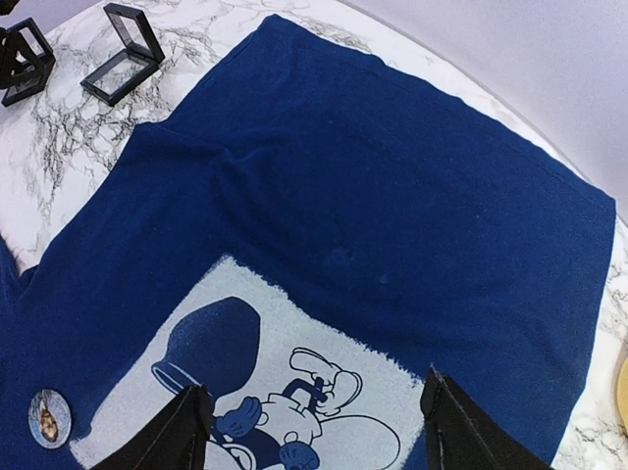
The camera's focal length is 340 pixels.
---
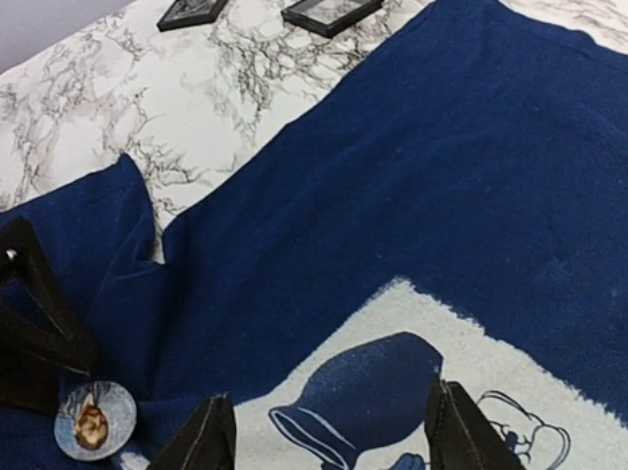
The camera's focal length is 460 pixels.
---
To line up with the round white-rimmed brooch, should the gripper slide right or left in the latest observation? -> Left
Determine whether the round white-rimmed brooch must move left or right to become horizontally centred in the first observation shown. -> Right
